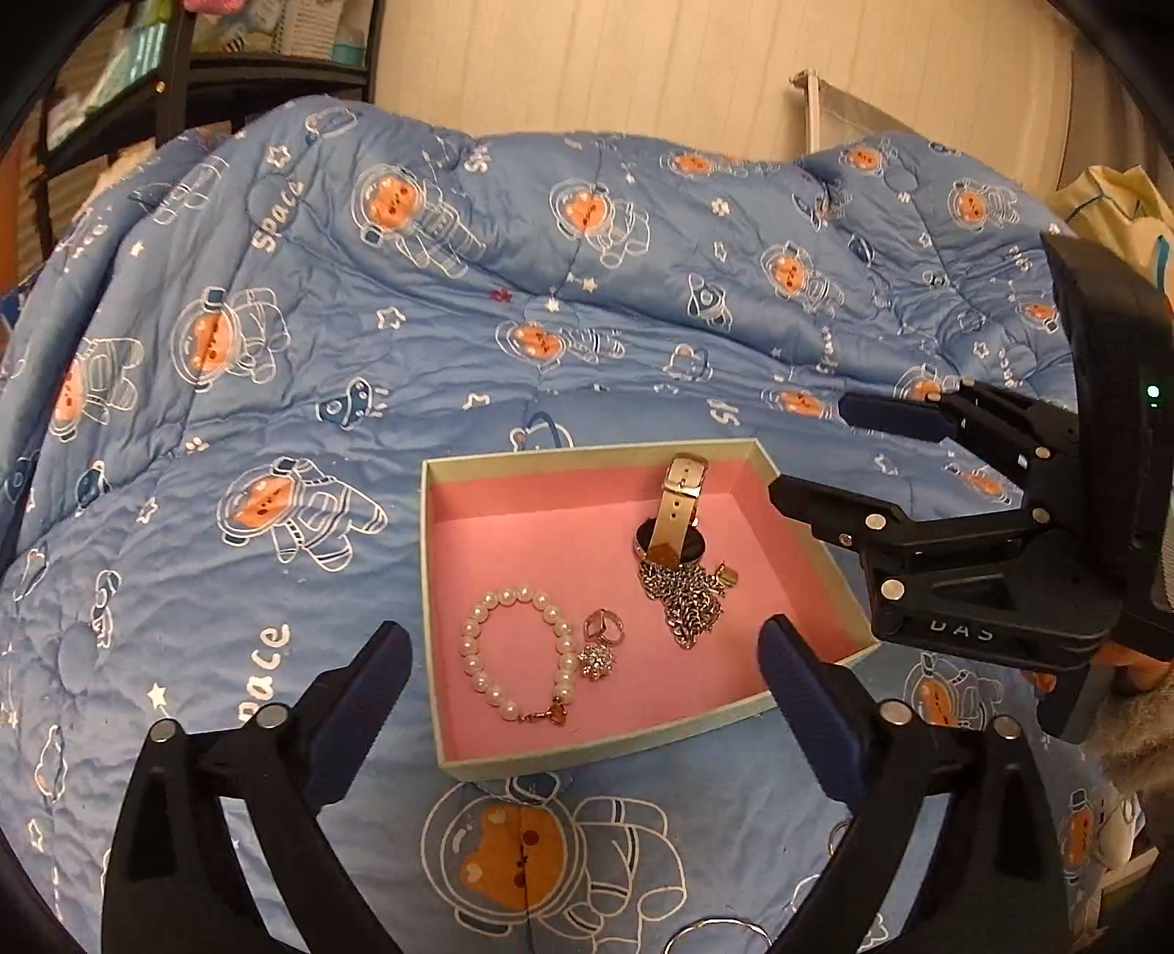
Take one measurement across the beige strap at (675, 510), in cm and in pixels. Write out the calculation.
Actual span ≈ 5.9 cm
Edge pixels: (658, 564), (693, 455)
Apparent span = √((693 − 658)² + (564 − 455)²) = 114 px
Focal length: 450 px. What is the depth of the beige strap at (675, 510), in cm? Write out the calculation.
Depth = focal length × actual span / apparent span = 450 × 5.9 / 114 = 23.3 cm
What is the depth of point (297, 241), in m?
0.274
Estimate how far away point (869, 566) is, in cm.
11.8
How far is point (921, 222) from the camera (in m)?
0.436
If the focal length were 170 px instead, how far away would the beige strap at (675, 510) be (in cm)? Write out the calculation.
Depth = focal length × actual span / apparent span = 170 × 5.9 / 114 = 8.8 cm
